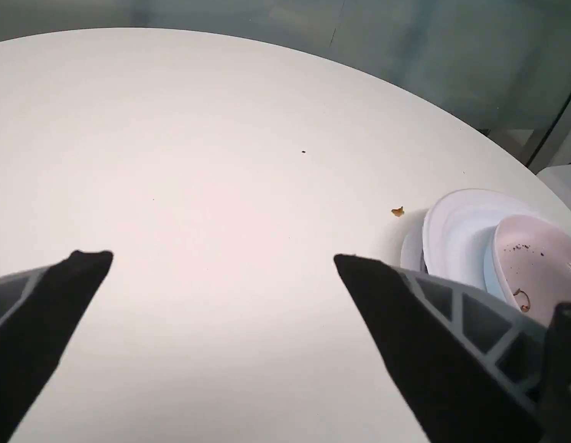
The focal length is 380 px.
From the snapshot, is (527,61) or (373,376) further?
(527,61)

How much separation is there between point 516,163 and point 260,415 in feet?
1.74

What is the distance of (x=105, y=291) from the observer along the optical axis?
238 mm

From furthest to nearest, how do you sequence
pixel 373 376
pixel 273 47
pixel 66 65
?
pixel 273 47
pixel 66 65
pixel 373 376

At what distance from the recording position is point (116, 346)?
8.38 inches

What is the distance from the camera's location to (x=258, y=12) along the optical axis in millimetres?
754

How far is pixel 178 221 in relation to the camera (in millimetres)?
302

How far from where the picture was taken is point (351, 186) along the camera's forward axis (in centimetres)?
40.4

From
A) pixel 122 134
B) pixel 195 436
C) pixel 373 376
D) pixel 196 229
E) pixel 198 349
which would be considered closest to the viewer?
pixel 195 436

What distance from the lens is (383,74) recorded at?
1.03m

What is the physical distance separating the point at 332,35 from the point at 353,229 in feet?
2.27

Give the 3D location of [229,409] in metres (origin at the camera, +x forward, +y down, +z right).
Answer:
(0.215, 0.107, -0.030)

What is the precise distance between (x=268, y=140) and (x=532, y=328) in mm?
376

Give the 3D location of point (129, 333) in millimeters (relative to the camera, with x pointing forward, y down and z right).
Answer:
(222, 70, -93)

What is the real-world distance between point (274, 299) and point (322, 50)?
786mm

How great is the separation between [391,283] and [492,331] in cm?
2.3

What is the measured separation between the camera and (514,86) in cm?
130.3

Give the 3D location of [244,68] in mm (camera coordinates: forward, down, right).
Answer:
(565, -241, -59)

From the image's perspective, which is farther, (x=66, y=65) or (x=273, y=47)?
(x=273, y=47)

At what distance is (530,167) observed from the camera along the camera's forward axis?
1785 mm

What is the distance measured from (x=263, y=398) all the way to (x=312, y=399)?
0.03 m

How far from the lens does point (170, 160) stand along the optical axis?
13.90 inches

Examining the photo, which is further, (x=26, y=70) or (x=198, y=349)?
(x=26, y=70)
